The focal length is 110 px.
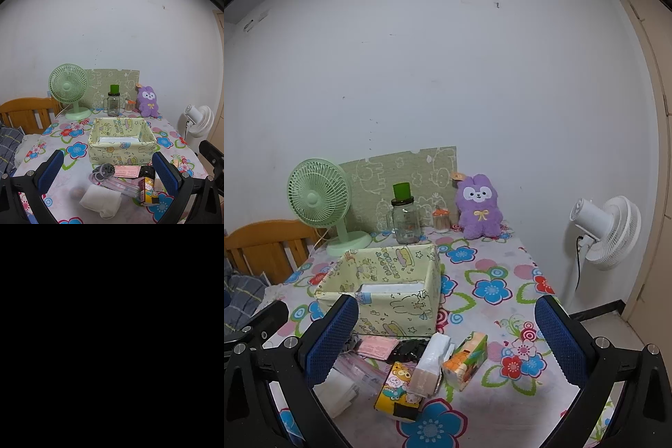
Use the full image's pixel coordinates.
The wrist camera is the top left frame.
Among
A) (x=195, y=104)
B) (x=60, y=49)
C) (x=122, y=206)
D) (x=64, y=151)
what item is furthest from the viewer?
(x=195, y=104)

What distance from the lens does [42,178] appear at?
0.183 ft

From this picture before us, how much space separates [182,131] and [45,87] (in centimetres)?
133.1

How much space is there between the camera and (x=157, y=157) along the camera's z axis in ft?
0.315

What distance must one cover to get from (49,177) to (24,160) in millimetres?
376

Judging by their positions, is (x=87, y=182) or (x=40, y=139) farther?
(x=40, y=139)

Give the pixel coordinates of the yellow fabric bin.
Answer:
(121,140)

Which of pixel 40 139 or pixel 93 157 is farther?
pixel 40 139

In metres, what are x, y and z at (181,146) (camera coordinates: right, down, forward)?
(0.314, 0.147, 0.385)

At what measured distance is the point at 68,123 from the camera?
0.560 meters

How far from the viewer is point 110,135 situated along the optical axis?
430 mm

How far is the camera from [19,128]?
73.8cm

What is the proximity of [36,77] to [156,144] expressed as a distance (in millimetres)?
894

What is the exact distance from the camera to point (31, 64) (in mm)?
600

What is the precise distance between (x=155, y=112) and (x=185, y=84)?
434 millimetres

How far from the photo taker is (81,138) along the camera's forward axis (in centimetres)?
44.4

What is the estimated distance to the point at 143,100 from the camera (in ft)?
2.179

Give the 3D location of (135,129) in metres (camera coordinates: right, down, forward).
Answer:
(0.097, 0.072, 0.421)
